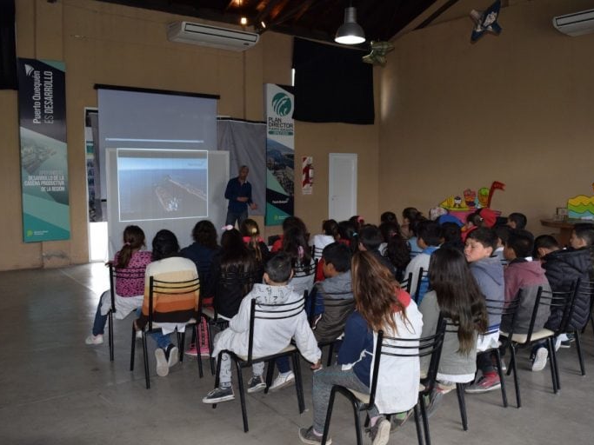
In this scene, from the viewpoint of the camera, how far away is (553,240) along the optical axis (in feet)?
13.9

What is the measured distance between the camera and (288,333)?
10.2 ft

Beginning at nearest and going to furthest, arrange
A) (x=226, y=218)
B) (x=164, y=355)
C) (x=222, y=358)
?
(x=222, y=358), (x=164, y=355), (x=226, y=218)

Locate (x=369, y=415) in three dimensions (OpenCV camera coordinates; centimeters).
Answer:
(35, 94, 281)

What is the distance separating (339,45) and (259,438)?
8.86 meters

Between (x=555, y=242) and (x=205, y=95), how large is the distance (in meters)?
6.23

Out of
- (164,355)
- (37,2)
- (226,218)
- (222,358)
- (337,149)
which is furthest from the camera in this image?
(337,149)

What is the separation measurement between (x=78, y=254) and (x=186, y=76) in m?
3.15

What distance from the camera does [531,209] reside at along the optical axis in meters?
8.92

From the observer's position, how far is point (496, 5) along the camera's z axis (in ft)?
25.8

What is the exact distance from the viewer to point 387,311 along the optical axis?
8.23 ft

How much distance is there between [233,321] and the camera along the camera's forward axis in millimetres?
3096

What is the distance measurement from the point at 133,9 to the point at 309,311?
6241mm

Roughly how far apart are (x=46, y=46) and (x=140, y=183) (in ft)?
7.16

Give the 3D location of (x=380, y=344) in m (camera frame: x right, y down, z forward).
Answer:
(0.36, 0.52, 2.45)

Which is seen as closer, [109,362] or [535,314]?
[535,314]

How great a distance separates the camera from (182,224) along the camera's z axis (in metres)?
8.81

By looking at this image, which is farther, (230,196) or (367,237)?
(230,196)

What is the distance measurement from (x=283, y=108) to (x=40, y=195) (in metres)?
4.24

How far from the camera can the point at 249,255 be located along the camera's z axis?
382cm

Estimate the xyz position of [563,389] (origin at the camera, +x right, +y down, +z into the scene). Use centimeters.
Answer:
(172, 108, 370)

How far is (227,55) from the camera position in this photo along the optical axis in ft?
30.6
